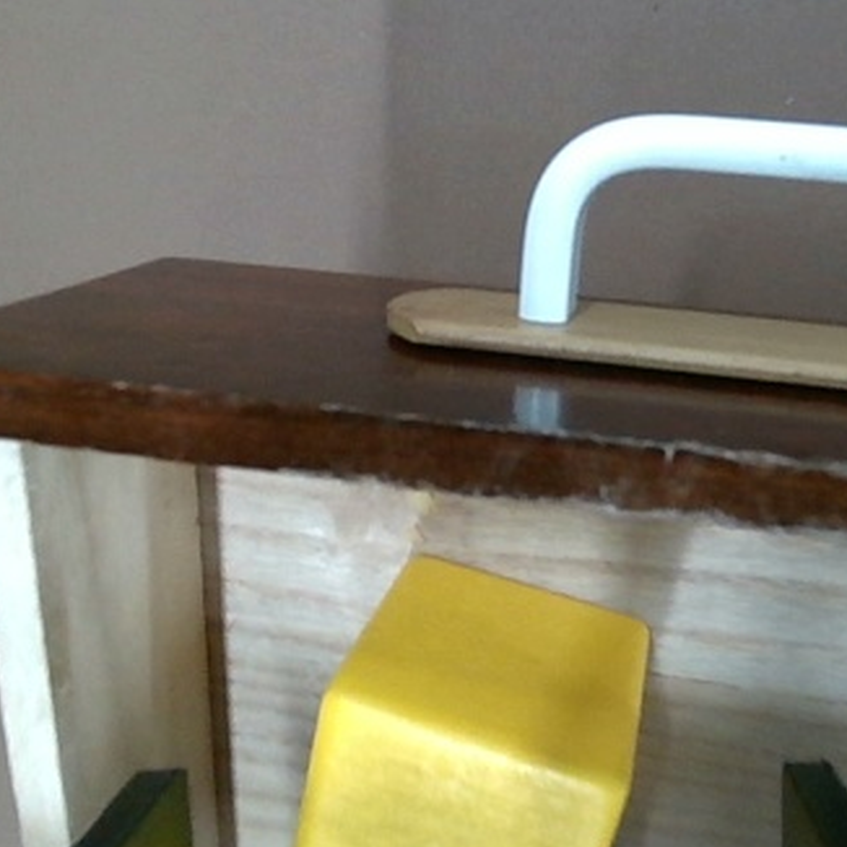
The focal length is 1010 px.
**Quick one: fingertip distance to the handle?**
10.4 cm

**Quick one: fingertip distance to the yellow block?**
1.2 cm

